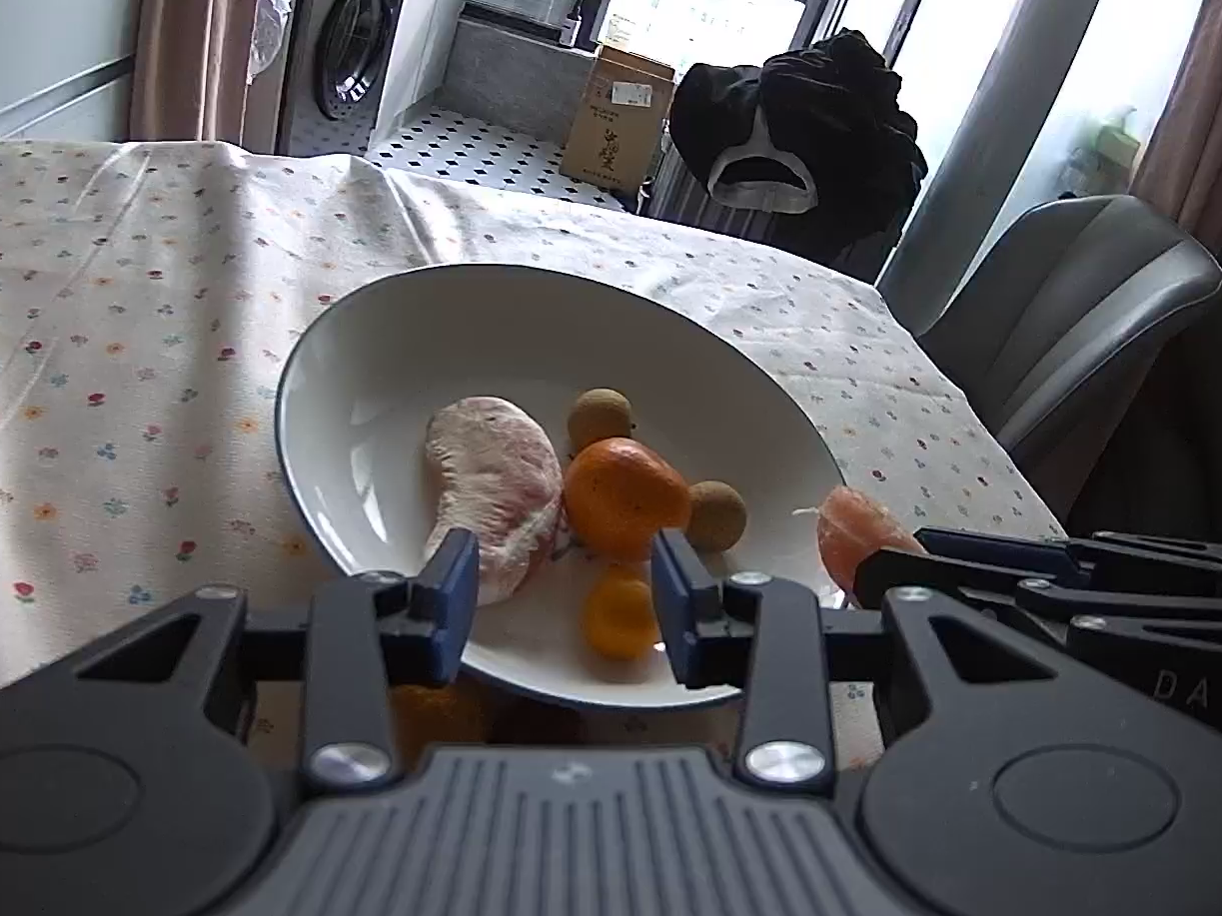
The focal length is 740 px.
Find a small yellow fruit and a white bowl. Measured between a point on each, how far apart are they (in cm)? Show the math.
Small yellow fruit: pixel (718, 515), depth ≈ 25.7 cm
White bowl: pixel (408, 345), depth ≈ 28.3 cm
Difference across the image ≈ 13.1 cm
Depth difference = 28.3 − 25.7 = 2.6 cm
Total distance = √(difference across the image² + depth difference²) = √(13.1² + 2.6²) = 13.4 cm
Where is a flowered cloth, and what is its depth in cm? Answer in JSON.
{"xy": [30, 349], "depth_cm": 24.3}
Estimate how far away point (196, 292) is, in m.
0.303
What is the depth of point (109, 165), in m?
0.368
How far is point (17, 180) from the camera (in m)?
0.330
